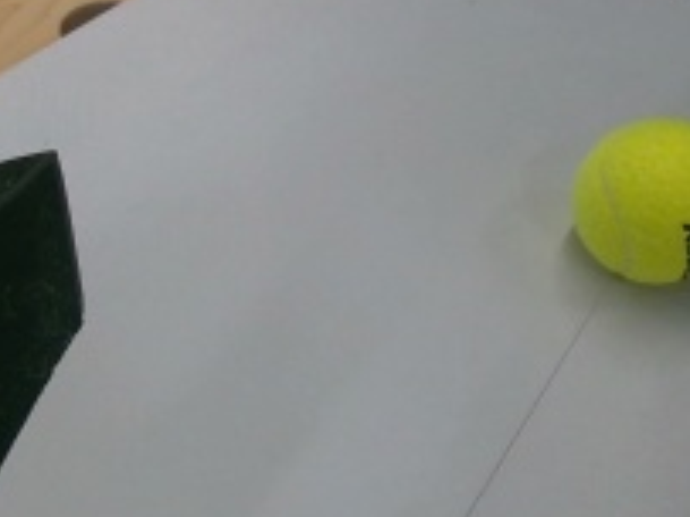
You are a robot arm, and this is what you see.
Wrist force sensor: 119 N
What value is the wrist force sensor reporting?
119 N
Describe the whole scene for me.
A bright yellow tennis ball sits on a plain light grey surface at the right, partly cut off by the edge of the photo. A dark, angular shape, probably part of the gripper, comes in from the left edge. A thin dark line runs across the surface below the ball, and a bit of light wood-coloured surface shows in the top left corner.
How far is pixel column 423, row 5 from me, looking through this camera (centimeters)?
I'd say 43.2 cm.
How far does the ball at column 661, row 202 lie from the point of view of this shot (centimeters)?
Maybe 26.9 cm.
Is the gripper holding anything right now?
No, the gripper doesn't appear to be holding anything in this view.
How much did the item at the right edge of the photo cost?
I can't tell its price from a photo.
